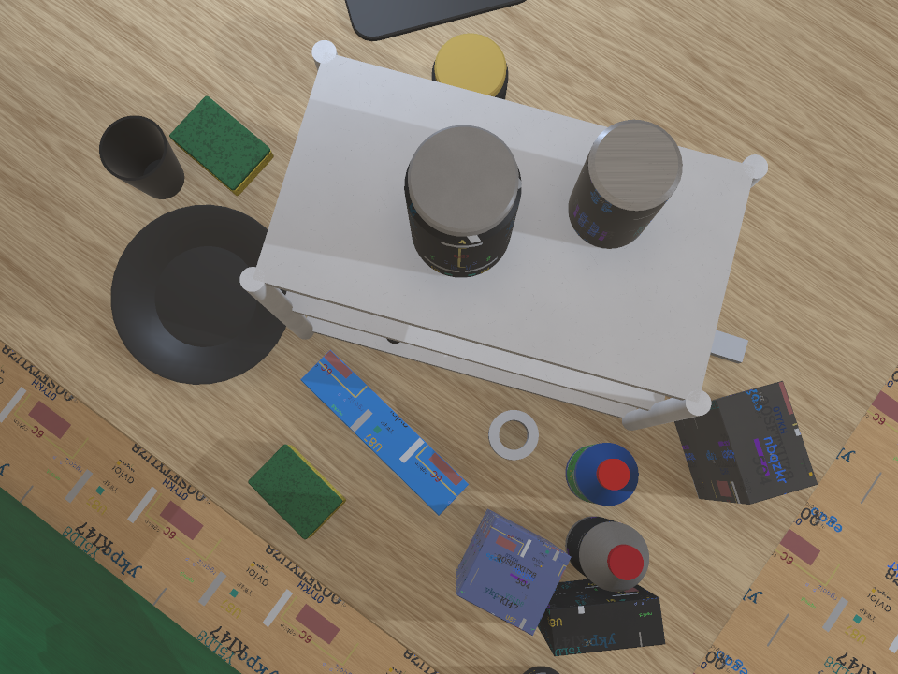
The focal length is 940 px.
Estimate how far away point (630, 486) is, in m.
0.924
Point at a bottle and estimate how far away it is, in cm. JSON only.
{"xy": [607, 552], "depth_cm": 85.2}
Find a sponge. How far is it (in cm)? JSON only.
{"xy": [296, 490], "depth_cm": 98.1}
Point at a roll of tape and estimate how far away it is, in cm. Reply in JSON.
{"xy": [525, 422], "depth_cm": 101.1}
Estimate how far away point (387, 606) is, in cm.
100.3
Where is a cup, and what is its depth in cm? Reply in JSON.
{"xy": [140, 155], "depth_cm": 104.4}
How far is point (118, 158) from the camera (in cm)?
100.5
